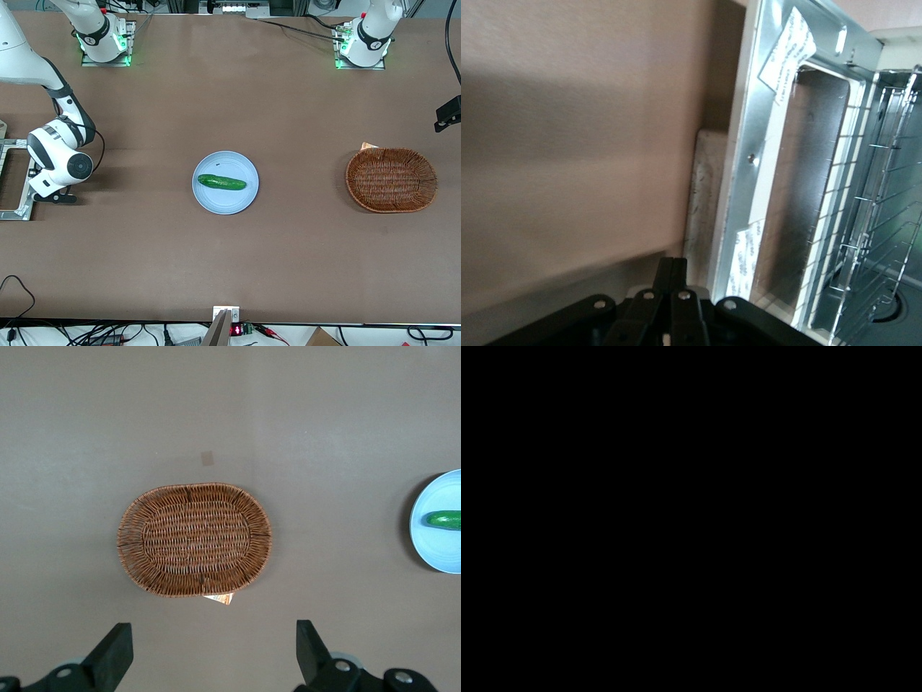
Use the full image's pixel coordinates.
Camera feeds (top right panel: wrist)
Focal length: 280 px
more remote of the surface at (797, 94) and the surface at (501, 163):
The surface at (797, 94).
deeper object, the surface at (765, 119) vs the surface at (481, 278):
The surface at (765, 119).
depth order the surface at (769, 299) vs the surface at (693, 143) - farther:
The surface at (769, 299).
the surface at (731, 58) camera range:
0.161 metres.
3D distance between the surface at (501, 163) and the surface at (797, 94):
0.205 metres.
